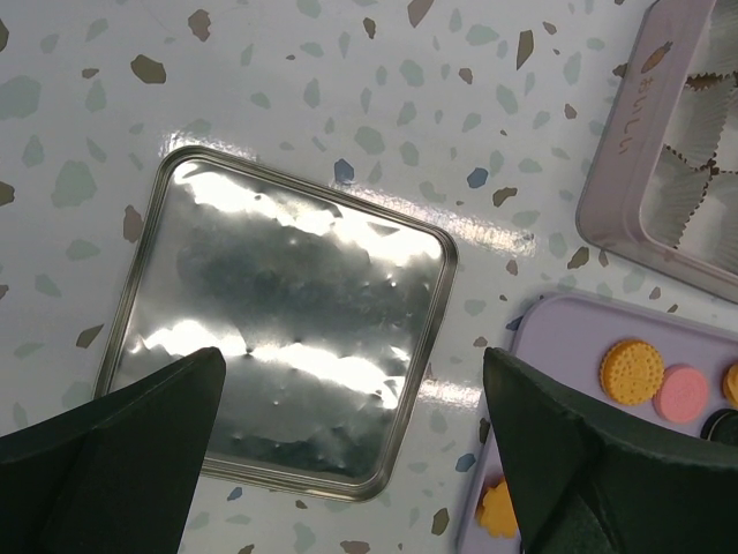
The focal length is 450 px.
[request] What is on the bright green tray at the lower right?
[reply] The tray at the lower right is light purple rather than bright green, and it holds cookie-like pieces.
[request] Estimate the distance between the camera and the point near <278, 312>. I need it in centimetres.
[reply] approximately 27.6 centimeters
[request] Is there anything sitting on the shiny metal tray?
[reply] No, it's empty.
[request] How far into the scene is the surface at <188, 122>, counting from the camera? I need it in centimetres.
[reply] approximately 25.6 centimeters
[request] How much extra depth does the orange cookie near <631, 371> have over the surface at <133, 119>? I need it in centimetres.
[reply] approximately 7.0 centimeters
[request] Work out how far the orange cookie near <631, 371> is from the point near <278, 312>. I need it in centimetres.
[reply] approximately 25.1 centimeters
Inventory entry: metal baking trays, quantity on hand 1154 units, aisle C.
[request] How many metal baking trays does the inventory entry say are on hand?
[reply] The entry lists 1154 units on hand.
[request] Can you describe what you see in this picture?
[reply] Between two dark gripper fingers, you see a shiny metal tray on a speckled terrazzo-style surface, with a pinkish box holding paper liners and a purple tray of cookie-like items to the right.
